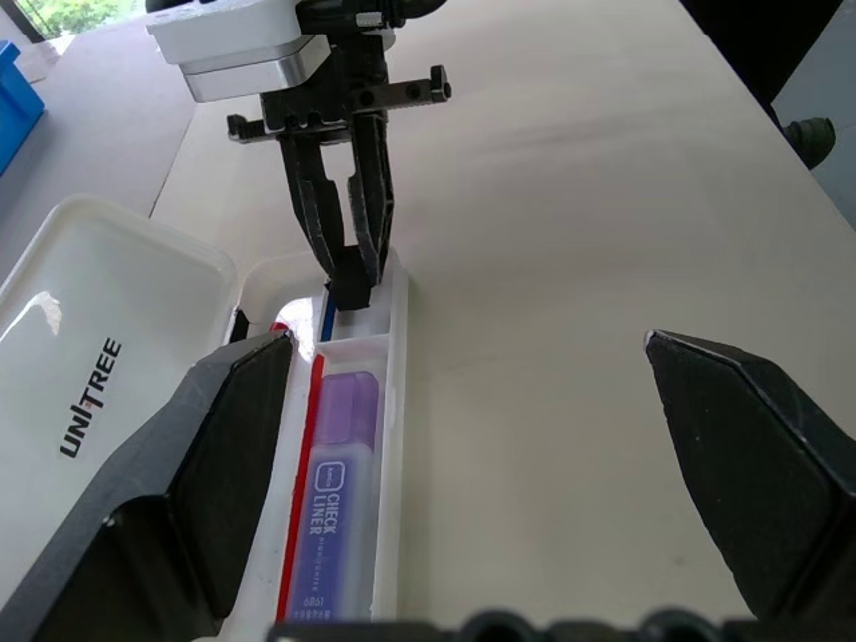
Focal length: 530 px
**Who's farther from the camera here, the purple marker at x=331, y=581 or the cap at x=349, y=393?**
the cap

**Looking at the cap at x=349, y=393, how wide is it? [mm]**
25 millimeters

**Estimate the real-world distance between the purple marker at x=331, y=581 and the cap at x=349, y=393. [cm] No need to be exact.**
7 centimeters

